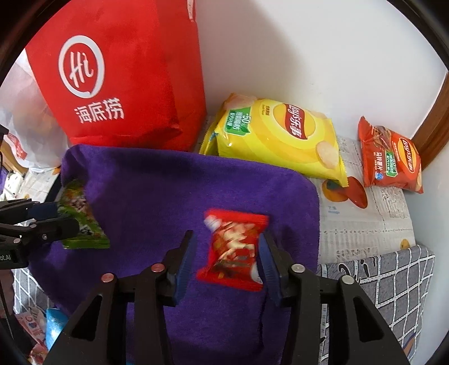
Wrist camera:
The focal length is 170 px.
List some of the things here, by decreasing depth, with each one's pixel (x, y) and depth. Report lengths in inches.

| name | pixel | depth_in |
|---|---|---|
| yellow chip bag | [270, 131] | 7.3 |
| purple towel | [145, 201] | 7.0 |
| red snack packet | [231, 262] | 5.2 |

